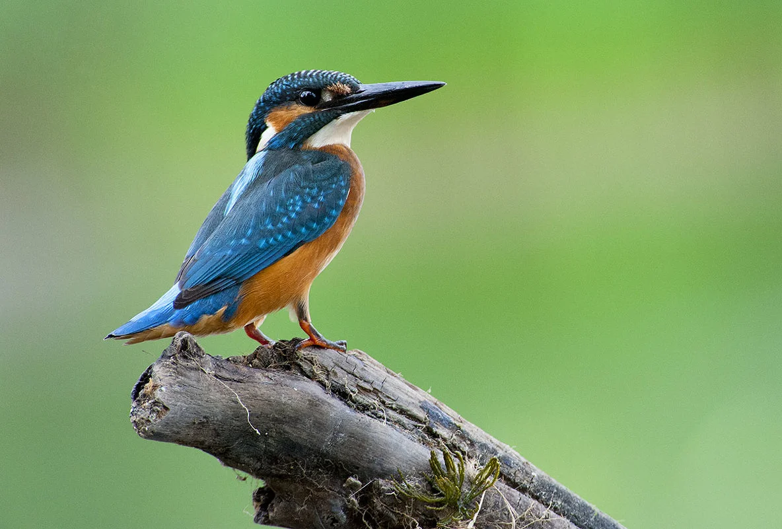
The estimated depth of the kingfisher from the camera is fifty centimetres.
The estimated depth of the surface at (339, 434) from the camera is forty-four centimetres.
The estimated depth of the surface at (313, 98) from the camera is fifty-three centimetres.
